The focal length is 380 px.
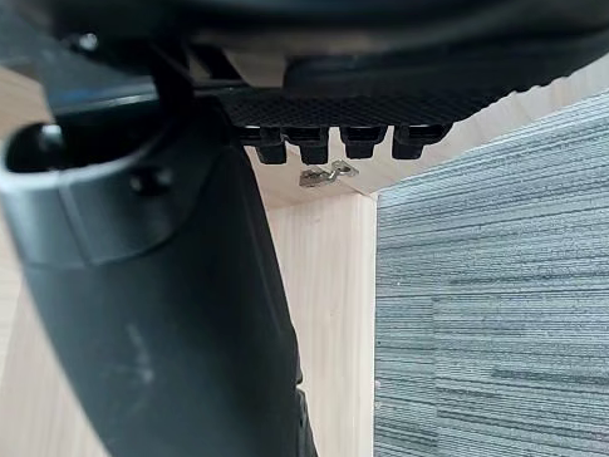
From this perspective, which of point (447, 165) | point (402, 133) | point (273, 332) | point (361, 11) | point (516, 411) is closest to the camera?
point (361, 11)

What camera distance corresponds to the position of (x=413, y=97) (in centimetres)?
6.8

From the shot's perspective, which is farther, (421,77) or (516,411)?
(516,411)

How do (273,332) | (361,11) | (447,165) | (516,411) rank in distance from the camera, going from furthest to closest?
(447,165) > (516,411) > (273,332) > (361,11)

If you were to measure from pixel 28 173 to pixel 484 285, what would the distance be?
0.66 meters

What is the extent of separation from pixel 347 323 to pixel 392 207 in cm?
25.1

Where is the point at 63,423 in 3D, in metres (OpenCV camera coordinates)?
(-0.243, 0.199, 0.410)

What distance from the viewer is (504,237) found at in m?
0.61

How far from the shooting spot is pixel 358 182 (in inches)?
28.05

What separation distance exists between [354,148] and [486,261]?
22.57 inches

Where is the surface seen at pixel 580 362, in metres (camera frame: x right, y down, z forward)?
(0.393, 0.190, 0.498)

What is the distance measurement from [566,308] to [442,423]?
27.4 centimetres

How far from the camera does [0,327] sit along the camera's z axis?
1.985ft

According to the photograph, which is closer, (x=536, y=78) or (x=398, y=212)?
(x=536, y=78)

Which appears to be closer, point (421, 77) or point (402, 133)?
point (421, 77)

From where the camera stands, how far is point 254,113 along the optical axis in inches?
2.97

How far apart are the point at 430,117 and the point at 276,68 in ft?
0.12

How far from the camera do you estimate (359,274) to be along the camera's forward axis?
72.4 cm

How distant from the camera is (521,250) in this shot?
0.58 meters

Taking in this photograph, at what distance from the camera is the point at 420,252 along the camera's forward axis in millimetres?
704

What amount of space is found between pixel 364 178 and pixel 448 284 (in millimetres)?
245

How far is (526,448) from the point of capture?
516mm

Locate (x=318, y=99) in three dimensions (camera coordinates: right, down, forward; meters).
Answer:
(0.003, -0.023, 0.069)
